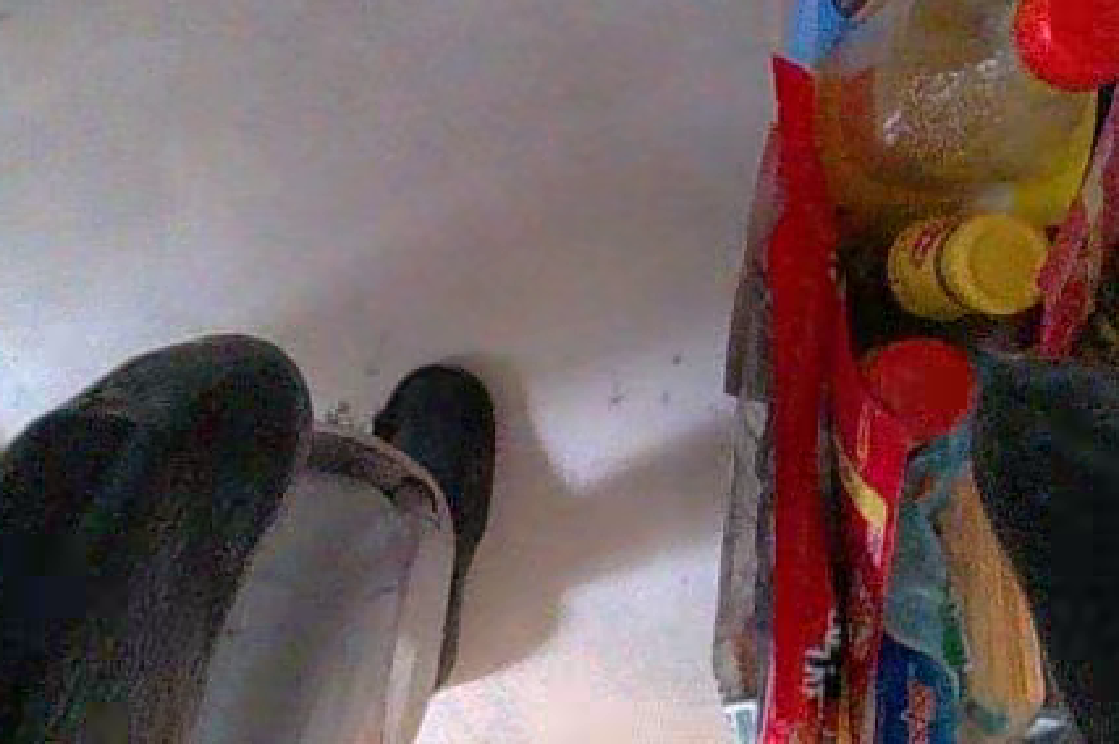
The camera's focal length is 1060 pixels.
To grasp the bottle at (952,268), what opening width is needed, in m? 0.026 metres
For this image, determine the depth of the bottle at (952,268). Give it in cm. 27.6 centimetres
